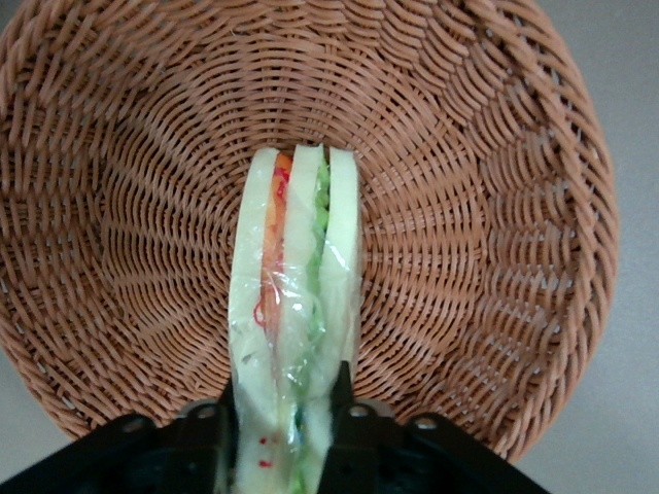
> Between the sandwich located at <297, 309> and point <638, 398>, which is further from where the shot was taken?
point <638, 398>
> What's the distance to point <221, 333> from the camera position? Give it in inches. Roughly is fine. Digits only.
9
> i need the depth for point <269, 181>
Give it in inches. Roughly is fine. Digits only.
6
> Which is nearer in depth, point <493, 375> or point <77, 276>?
point <493, 375>
> Looking at this photo, what's the depth of point <506, 433>? Give it in inches. Roughly is fine. Digits only.
7
> Between point <269, 181> and the sandwich located at <297, 309>, what's the distance? Give it in inches. Roughly is fine. Digits only.
2
> please estimate depth for point <604, 55>
Give it in inches. Roughly is fine. Digits only.
8
> How far apart, point to point, are point <77, 276> and point <493, 375>? Give it in inches. Roughly is fine. Digits only.
9
